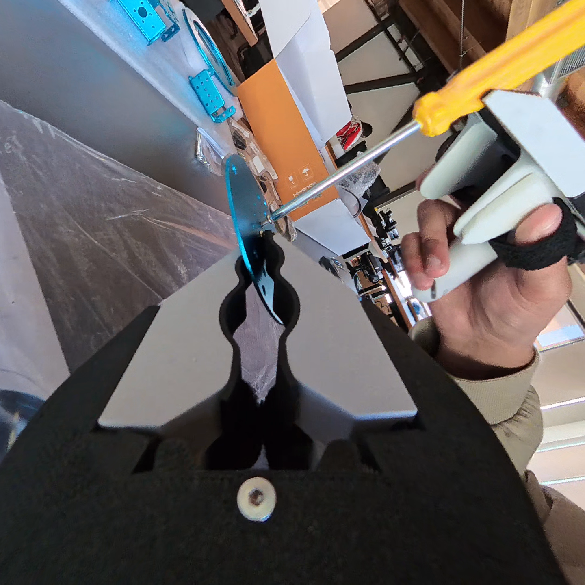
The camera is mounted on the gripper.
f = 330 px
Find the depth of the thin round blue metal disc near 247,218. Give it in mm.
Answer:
about 123 mm
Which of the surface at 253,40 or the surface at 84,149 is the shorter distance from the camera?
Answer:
the surface at 84,149
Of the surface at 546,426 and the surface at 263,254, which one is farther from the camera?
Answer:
the surface at 546,426
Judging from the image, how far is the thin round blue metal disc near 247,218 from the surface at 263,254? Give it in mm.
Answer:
about 15 mm
